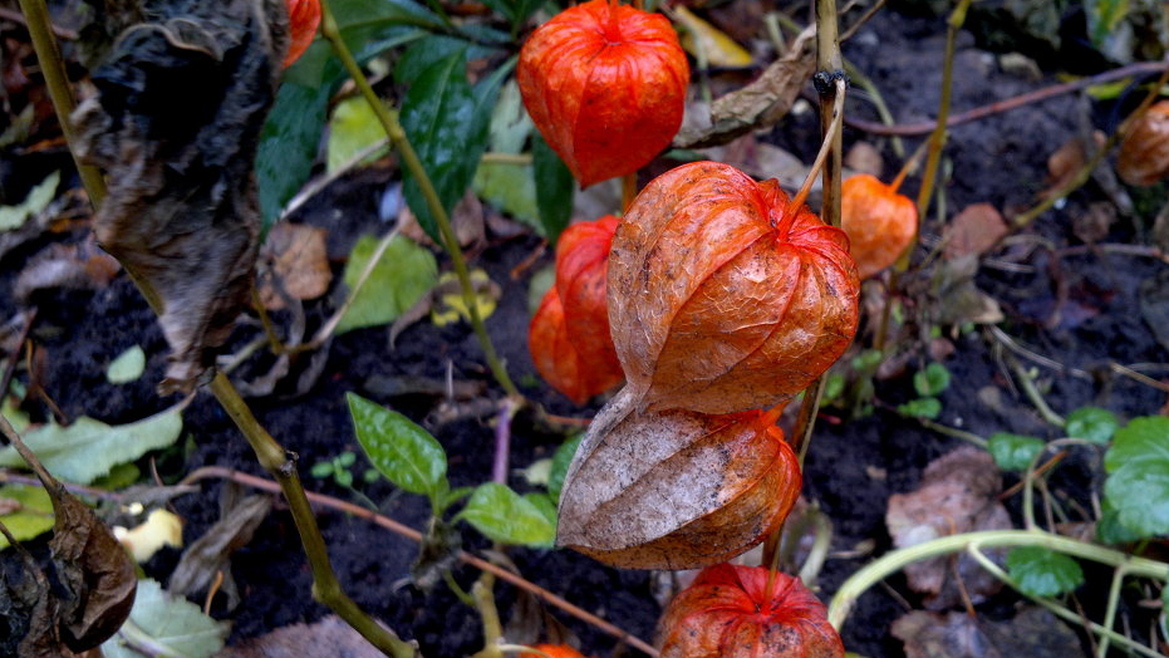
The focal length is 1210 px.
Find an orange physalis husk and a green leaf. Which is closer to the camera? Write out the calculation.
Orange physalis husk: pixel (726, 291), depth: about 20.7 cm
Green leaf: pixel (443, 121), depth: about 33.9 cm
Depths: 20.7 < 33.9
Closer to the camera: orange physalis husk
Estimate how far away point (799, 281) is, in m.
0.207
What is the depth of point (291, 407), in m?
0.401
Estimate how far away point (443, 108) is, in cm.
33.9
